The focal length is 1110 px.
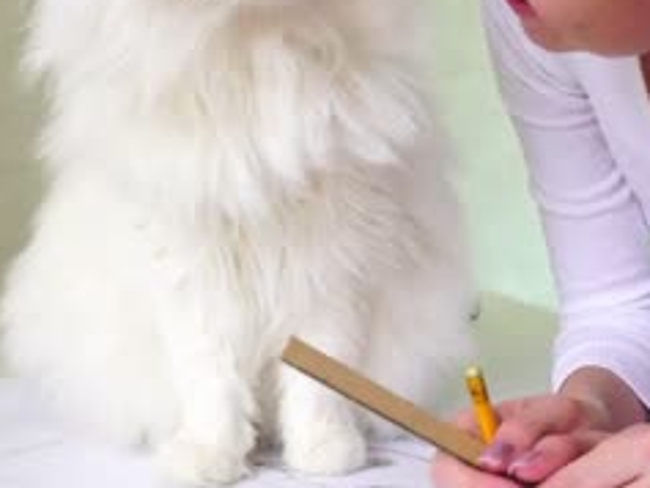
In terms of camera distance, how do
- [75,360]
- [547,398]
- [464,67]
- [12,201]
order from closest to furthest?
[547,398] < [75,360] < [12,201] < [464,67]

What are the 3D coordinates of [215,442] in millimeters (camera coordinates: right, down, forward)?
(-70, 130, 741)

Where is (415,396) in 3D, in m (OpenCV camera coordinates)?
(0.07, 0.11, 0.82)

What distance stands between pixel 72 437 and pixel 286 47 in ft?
1.06

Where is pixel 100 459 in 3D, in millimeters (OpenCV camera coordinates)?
(-150, 147, 787)

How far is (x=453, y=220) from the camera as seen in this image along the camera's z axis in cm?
84

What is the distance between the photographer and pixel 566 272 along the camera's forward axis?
35.4 inches

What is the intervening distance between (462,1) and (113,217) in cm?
93

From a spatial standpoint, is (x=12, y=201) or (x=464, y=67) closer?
(x=12, y=201)

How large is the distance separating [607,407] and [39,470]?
383mm

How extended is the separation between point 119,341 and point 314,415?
0.15 m

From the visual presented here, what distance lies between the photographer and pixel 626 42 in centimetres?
61

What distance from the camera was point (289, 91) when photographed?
2.35ft

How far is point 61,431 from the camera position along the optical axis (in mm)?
839

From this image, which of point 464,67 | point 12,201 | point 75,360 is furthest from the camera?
point 464,67

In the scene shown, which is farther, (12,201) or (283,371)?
(12,201)

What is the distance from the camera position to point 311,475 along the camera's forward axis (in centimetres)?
75

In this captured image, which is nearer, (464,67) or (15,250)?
(15,250)

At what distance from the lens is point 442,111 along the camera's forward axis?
0.84m

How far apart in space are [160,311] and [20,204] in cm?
60

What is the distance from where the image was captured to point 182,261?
0.75m

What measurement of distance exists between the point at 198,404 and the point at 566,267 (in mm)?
328

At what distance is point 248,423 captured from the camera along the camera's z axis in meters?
0.77
